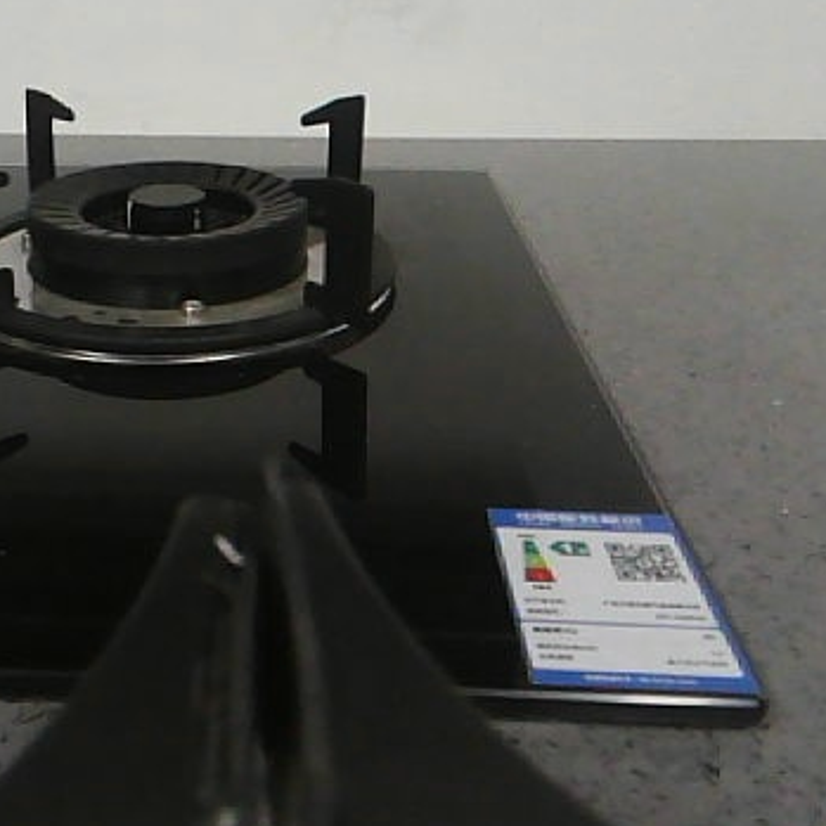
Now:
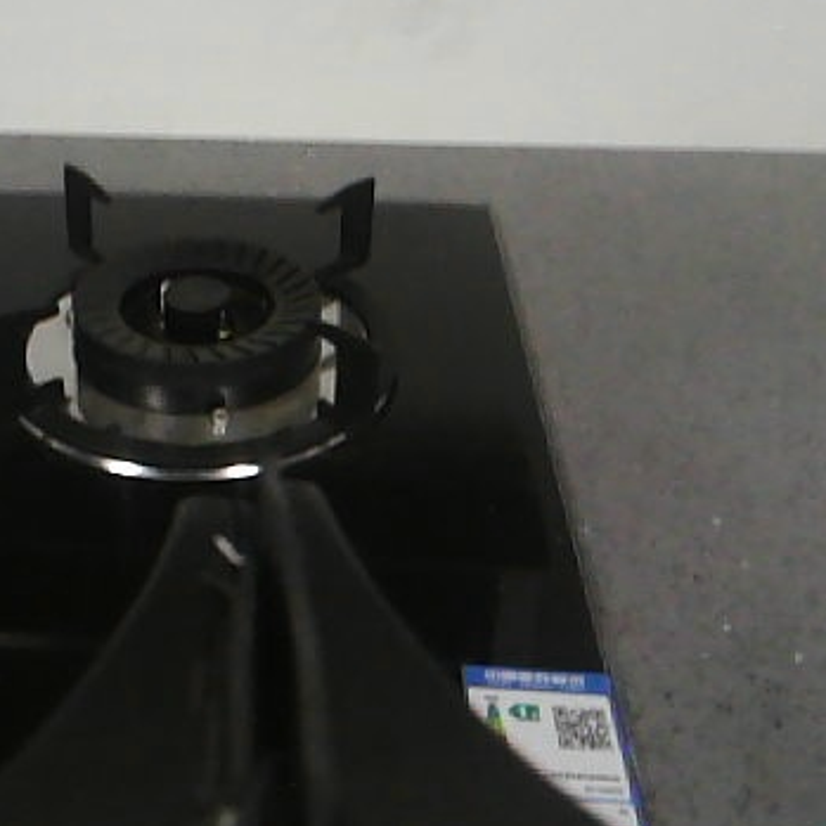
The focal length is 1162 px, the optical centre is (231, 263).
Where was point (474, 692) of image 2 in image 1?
[505, 531]
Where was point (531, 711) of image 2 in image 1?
[578, 547]
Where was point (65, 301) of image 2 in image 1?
[20, 230]
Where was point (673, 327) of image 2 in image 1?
[699, 258]
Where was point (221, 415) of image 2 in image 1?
[194, 306]
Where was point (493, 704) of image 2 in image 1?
[529, 541]
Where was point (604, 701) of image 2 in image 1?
[669, 538]
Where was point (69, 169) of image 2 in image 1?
[31, 96]
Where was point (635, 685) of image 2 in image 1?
[703, 538]
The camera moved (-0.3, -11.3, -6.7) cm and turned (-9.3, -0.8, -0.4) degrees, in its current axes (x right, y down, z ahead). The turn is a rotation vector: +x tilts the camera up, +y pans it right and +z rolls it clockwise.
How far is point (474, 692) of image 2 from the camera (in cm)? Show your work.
Same point in image 1: (505, 531)
Lens distortion: small
Corrected for the turn = (505, 531) rotated by (9.3, 0.8, 0.4) degrees = (514, 340)
Shift in y = 340 − 692 = -352 px
Pixels from centre = 340 − 263 = 77 px
Depth = (focal length × move down − pixels from centre × move ahead) / shift = (1162 × (-11.3) − 77 × (-6.7)) / (-352) = (-13130.6 − (-515.9)) / (-352) = -12614.7 / (-352) = 35.8 cm
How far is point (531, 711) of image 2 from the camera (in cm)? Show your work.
Same point in image 1: (578, 547)
Lens distortion: small
Corrected for the turn = (578, 547) rotated by (9.3, 0.8, 0.4) degrees = (585, 356)
Shift in y = 356 − 711 = -355 px
Pixels from centre = 356 − 263 = 93 px
Depth = (focal length × move down − pixels from centre × move ahead) / shift = (1162 × (-11.3) − 93 × (-6.7)) / (-355) = (-13130.6 − (-623.1)) / (-355) = -12507.5 / (-355) = 35.2 cm
